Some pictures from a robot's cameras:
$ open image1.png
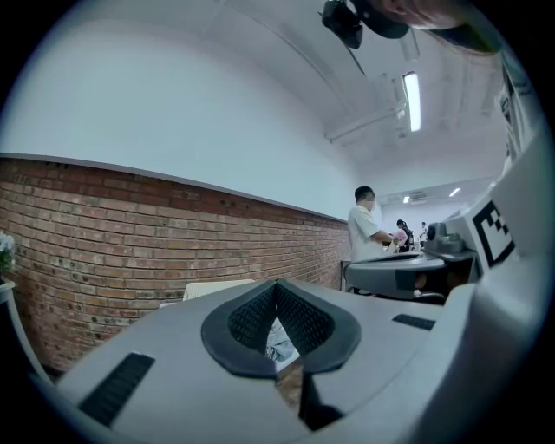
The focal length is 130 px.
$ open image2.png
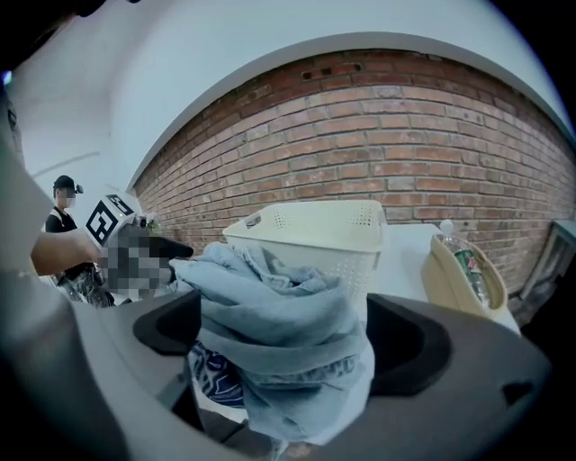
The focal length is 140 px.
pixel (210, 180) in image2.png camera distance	695 millimetres.
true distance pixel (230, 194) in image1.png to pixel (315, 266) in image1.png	1209 millimetres.
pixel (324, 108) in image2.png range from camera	379 millimetres.
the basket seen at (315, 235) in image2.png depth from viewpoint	452 millimetres.
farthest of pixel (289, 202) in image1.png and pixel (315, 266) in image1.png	Pixel (315, 266) in image1.png.
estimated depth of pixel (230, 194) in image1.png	863 millimetres.
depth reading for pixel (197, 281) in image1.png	659 millimetres.
